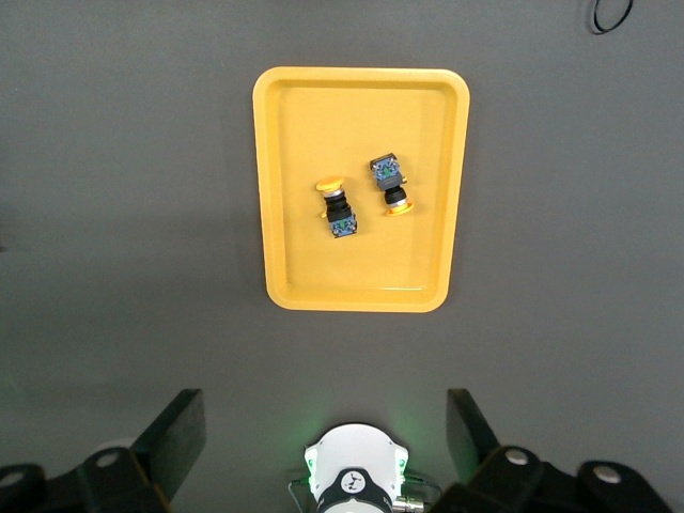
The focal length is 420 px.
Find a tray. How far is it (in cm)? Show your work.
Pixel: (289, 267)
Edge pixels: (355, 310), (362, 69)
Apparent size = √((362 − 355)² + (310 − 69)²) = 241 px
Real size ≈ 33.3 cm
Depth = focal length × real size ÷ apparent size = 420 × 33.3 ÷ 241 = 58.0 cm
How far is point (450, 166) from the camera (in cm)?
54.2
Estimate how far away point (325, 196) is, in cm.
55.4
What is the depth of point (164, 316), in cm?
67.4
